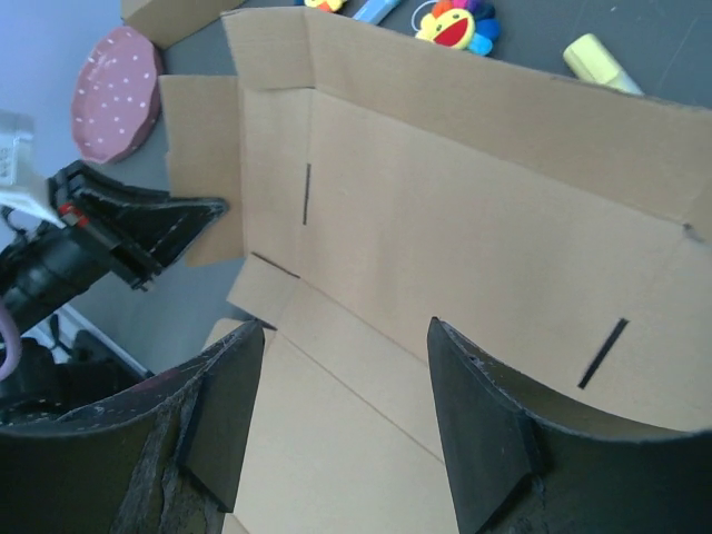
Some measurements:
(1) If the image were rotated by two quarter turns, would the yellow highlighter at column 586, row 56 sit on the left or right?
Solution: Left
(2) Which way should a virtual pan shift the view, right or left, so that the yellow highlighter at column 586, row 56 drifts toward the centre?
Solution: Right
